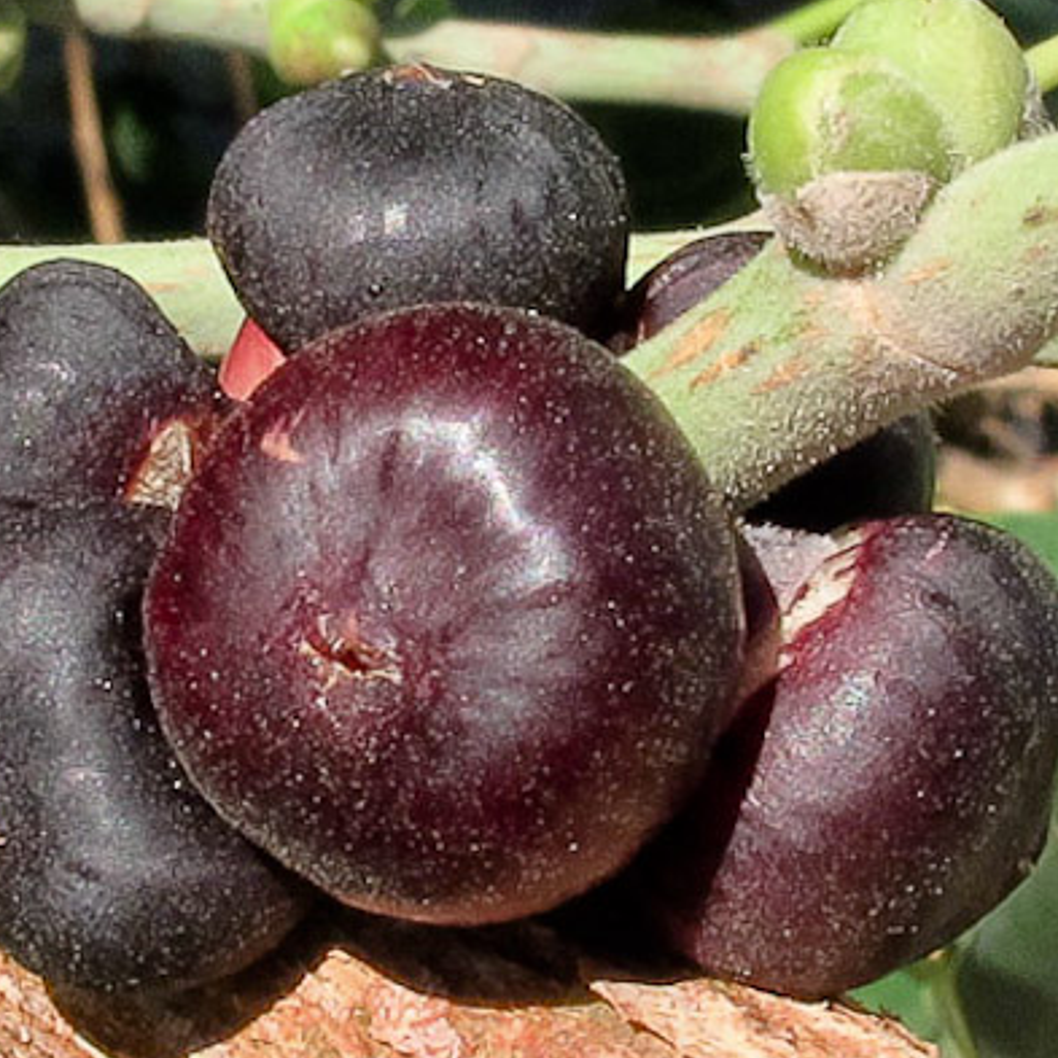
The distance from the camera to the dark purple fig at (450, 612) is 11.7 cm.
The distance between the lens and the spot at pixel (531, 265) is 13.0 cm.
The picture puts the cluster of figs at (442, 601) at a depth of 11.7 cm.
